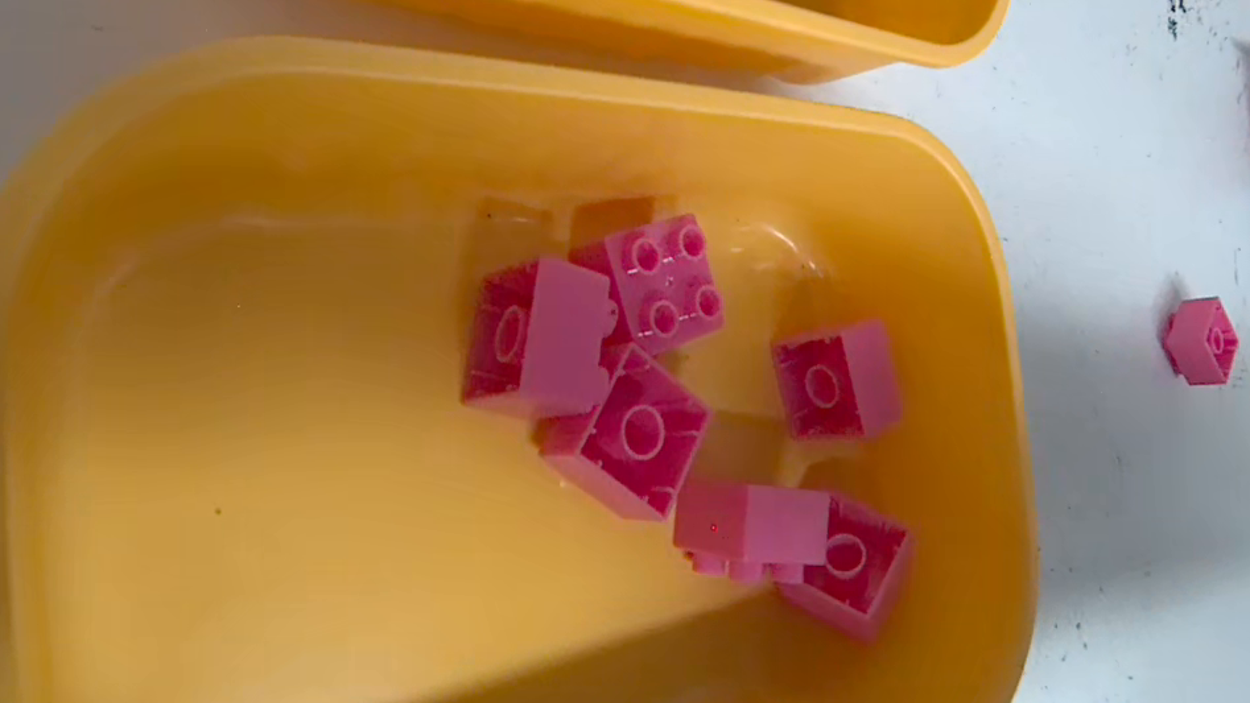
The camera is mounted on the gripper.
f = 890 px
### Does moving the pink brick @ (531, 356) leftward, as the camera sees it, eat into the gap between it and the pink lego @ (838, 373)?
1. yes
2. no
2

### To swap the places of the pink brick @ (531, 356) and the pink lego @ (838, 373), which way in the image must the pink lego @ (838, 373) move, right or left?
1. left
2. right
1

